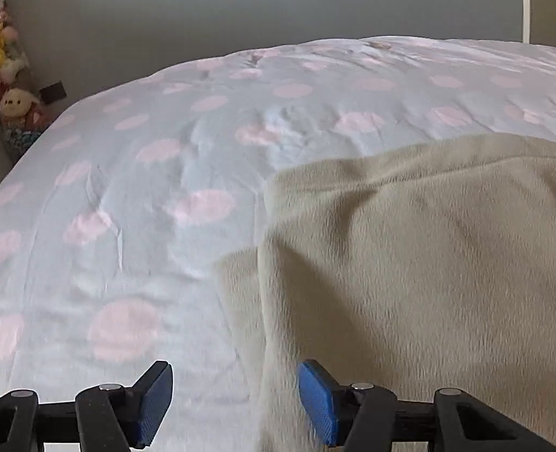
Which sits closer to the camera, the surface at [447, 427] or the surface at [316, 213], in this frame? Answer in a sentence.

The nearer one is the surface at [447, 427].

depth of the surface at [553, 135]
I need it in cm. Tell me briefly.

Roughly 51.1 cm.

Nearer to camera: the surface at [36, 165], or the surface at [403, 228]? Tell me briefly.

The surface at [403, 228], by the look of it.

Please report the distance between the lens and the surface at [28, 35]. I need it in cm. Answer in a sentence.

It's about 147.3 cm away.

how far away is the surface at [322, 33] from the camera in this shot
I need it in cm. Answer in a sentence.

The depth is 166.0 cm.

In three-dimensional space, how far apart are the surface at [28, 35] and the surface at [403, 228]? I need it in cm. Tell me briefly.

Straight line: 194.6 cm.

